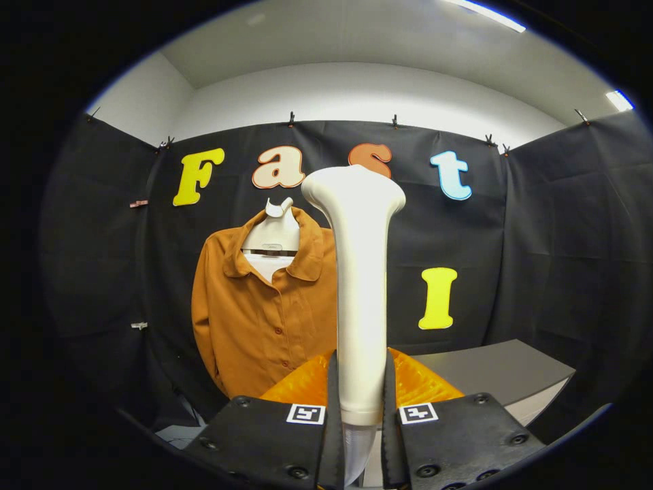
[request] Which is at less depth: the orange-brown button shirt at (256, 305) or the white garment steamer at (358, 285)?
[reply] The white garment steamer is nearer.
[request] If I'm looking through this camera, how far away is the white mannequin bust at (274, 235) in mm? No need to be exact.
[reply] I'd estimate 493 mm.
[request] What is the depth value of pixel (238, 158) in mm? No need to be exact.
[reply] Depth: 913 mm.
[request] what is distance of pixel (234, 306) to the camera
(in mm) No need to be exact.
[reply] The depth is 461 mm.
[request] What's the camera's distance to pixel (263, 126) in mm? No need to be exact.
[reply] About 933 mm from the camera.
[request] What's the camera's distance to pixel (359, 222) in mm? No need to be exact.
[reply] I'd estimate 128 mm.
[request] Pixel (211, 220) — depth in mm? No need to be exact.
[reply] That's 886 mm.
